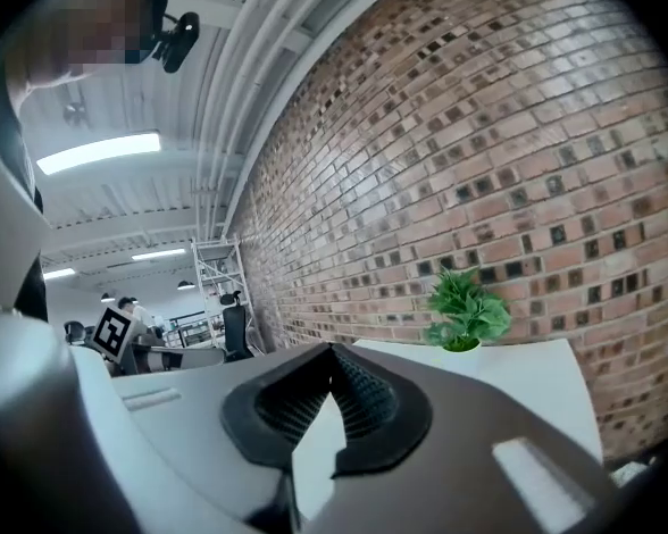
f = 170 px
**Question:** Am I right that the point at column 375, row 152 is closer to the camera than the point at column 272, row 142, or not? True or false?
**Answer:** true

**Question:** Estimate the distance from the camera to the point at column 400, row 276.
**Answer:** about 61.3 cm

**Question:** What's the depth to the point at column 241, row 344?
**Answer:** about 153.9 cm

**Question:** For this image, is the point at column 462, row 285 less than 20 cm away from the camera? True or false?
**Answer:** false

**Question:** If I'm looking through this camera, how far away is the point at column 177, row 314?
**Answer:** about 383.2 cm

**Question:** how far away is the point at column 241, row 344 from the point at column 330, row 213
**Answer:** about 157.1 cm

